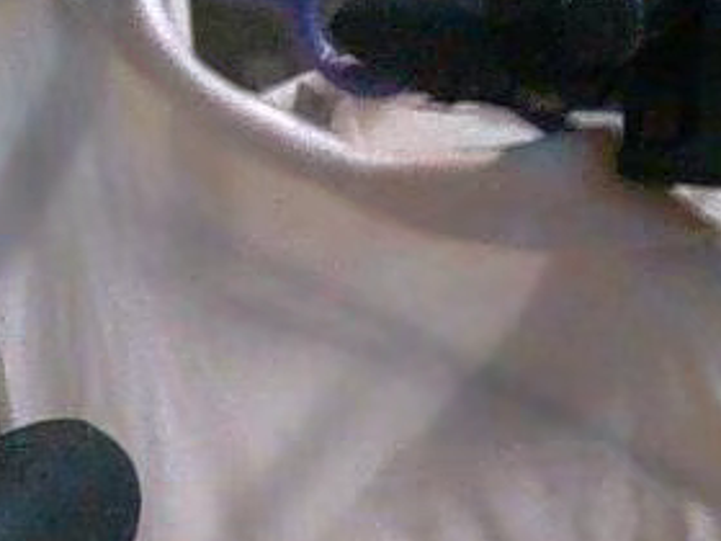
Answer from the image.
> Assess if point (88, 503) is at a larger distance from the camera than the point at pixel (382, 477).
Nope
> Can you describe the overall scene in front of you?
A blurry, pale greyish-beige surface with soft streaks and shadows fills most of my view, with a bright curved edge running along its upper left. Beyond that edge are very dark areas, some whitish patches and a curved blue-purple thing. A dark rounded shape sits in the bottom left corner.
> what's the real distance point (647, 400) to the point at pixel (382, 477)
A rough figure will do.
80 millimeters
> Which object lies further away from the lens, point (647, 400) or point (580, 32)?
Point (647, 400)
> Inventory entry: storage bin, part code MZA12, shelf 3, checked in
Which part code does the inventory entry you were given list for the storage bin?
MZA12
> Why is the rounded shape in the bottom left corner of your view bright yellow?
It isn't bright yellow; the rounded shape in that corner is dark, almost black.
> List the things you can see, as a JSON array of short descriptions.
["pale greyish-beige surface with a bright curved edge", "dark rounded shape", "curved blue-purple thing", "black area", "whitish patches"]
